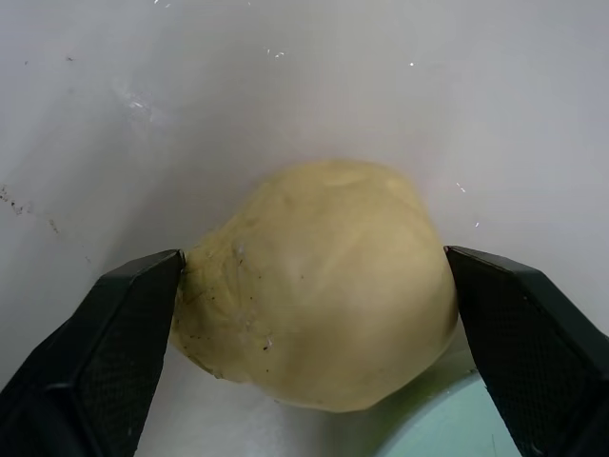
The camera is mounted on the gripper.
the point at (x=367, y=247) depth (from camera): 0.077 metres
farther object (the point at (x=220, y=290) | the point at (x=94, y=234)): The point at (x=94, y=234)
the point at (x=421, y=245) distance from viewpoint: 0.083 metres
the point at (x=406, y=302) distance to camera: 0.079 metres
